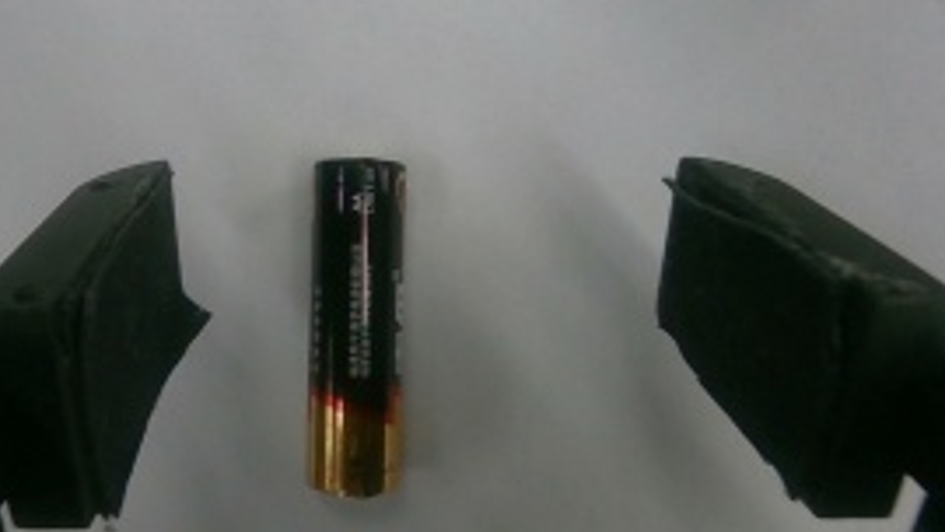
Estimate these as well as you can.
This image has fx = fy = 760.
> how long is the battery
49 mm
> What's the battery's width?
13 mm
